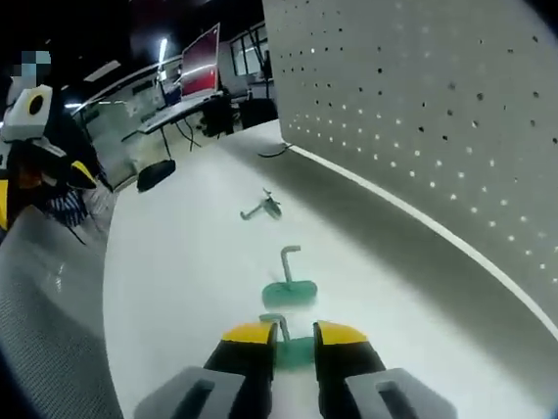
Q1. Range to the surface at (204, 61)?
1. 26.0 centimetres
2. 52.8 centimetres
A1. 2

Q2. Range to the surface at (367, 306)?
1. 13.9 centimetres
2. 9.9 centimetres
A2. 1

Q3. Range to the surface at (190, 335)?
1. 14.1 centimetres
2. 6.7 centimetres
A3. 1

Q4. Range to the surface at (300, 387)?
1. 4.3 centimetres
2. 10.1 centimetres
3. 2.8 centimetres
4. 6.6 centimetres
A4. 2

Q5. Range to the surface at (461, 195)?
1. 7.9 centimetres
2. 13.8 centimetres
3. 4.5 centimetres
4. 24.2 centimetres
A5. 2

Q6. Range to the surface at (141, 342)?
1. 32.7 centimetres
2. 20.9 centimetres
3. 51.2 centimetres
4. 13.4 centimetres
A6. 4

